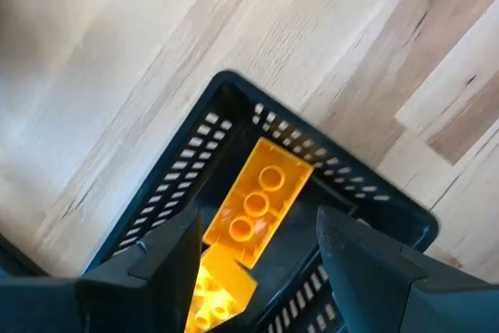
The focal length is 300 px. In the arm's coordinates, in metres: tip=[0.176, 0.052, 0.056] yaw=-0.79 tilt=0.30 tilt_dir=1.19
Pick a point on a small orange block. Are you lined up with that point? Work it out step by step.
Small orange block: pixel (273, 177)
Spot straight below the gripper: (268, 198)
Gap right in the image ≈ 0.003 m
Gap up in the image ≈ 0.011 m
Image right, in the arm's axes = (cos(yaw), sin(yaw)) = (cos(-0.79), sin(-0.79)) = (0.704, -0.710)
Image up, in the arm's axes = (-sin(yaw), cos(yaw)) = (0.710, 0.704)
Move = gap right × image right + gap up × image up = 0.003 × (0.704, -0.710) + 0.011 × (0.710, 0.704) = (0.010, 0.006) m
Target = tip + move = (0.176, 0.052) + (0.010, 0.006) = (0.186, 0.058) m
Distance to move = √(0.010² + 0.006²) = 0.012 m
Lined up (within 0.02 m)? 0.012 < 0.02, so yes
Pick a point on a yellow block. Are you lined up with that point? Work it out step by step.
Yellow block: pixel (226, 286)
Spot straight below the gripper: (268, 198)
Gap right in the image ≈ -0.020 m
Gap up in the image ≈ -0.040 m
Image right, in the arm's axes = (cos(yaw), sin(yaw)) = (cos(-0.79), sin(-0.79)) = (0.704, -0.710)
Image up, in the arm's axes = (-sin(yaw), cos(yaw)) = (0.710, 0.704)
Move = gap right × image right + gap up × image up = -0.020 × (0.704, -0.710) + (-0.040) × (0.710, 0.704) = (-0.042, -0.014) m
Target = tip + move = (0.176, 0.052) + (-0.042, -0.014) = (0.134, 0.038) m
Distance to move = √((-0.042)² + (-0.014)²) = 0.044 m
Lined up (within 0.02 m)? 0.044 ≥ 0.02, so no
